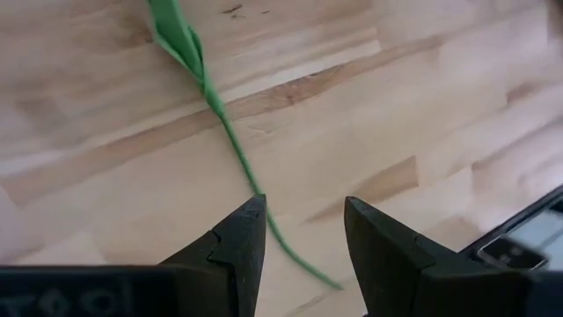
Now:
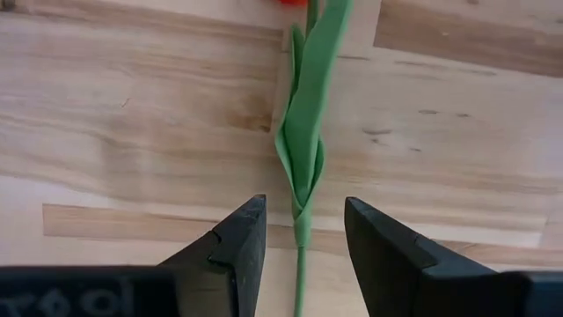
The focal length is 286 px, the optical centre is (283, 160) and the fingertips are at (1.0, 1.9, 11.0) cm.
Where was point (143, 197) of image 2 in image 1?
[84, 136]
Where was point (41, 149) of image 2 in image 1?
out of view
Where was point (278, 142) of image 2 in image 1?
[163, 43]
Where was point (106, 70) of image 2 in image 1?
out of view
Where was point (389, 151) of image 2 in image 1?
[248, 20]
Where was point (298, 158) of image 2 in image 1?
[181, 46]
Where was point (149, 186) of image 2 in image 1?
[83, 125]
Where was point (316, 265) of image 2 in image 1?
[242, 129]
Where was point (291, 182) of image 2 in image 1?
[187, 66]
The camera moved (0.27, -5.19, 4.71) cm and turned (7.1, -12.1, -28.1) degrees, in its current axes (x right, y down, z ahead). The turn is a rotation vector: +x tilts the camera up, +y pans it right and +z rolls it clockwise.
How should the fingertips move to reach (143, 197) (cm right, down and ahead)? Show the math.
In image 1: (84, 136)
Lens distortion: small
With the camera's turn undone = (84, 136) rotated by (-7.1, 12.1, 28.1) degrees = (185, 104)
Shift in y = 104 - 197 = -93 px
Pixels from centre = 104 - 160 = -56 px
Depth = (focal length × move down - pixels from centre × move ahead) / shift = (286 × (-5.19) - (-56) × 4.71) / (-93) = (-1484.34 - (-263.76)) / (-93) = -1220.58 / (-93) = 13.1 cm
Right of the camera = (x - centre x) × depth / focal length = (143 - 283) × 13.1 / 286 = -6.4 cm
Down from the camera = (y - centre y) × depth / focal length = (197 - 160) × 13.1 / 286 = 1.7 cm
Offset = (right, down, depth) - fingertips = (-6.4, 1.7, 13.1) - (1.0, 1.9, 11.0) = (-7.4, -0.2, 2.1) cm
Between the fingers? no
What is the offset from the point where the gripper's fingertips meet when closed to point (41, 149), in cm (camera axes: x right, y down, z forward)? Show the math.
In image 1: out of view, so can't triangulate
Depth ≈ 12.0 cm
Right of the camera ≈ -10.3 cm
Down from the camera ≈ -0.5 cm
Offset = (right, down, depth) - fingertips = (-10.3, -0.5, 12.0) - (1.0, 1.9, 11.0) = (-11.3, -2.4, 1.0) cm
Between the fingers? no
